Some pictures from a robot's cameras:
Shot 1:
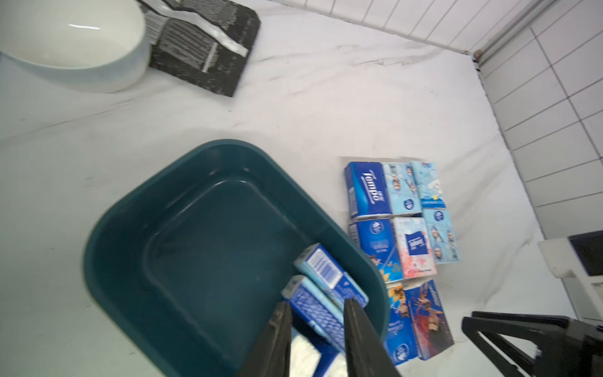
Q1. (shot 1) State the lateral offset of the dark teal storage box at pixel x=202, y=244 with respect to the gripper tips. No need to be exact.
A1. left by 12 centimetres

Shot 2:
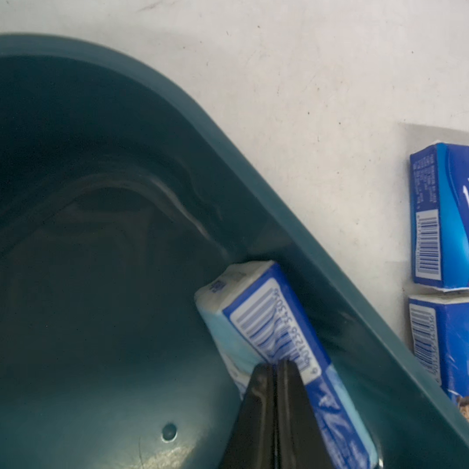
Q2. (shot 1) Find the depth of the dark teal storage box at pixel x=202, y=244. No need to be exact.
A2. 23 centimetres

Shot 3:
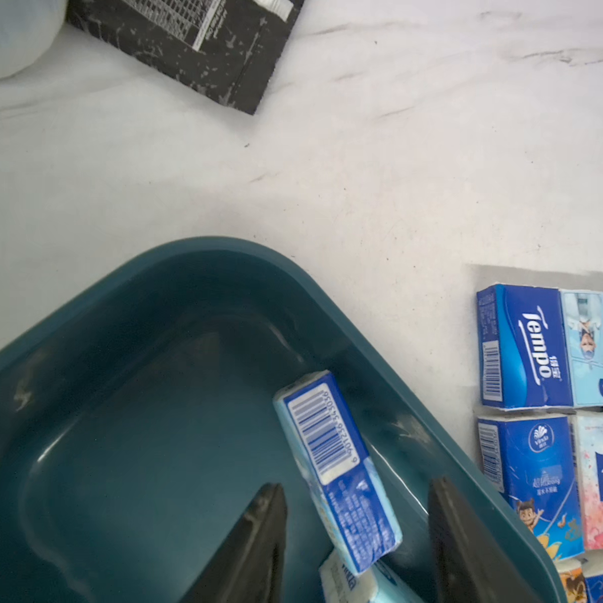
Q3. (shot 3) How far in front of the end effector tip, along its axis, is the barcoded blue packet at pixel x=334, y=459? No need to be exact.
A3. 4 centimetres

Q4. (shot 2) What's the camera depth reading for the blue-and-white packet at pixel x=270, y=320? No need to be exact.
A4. 9 centimetres

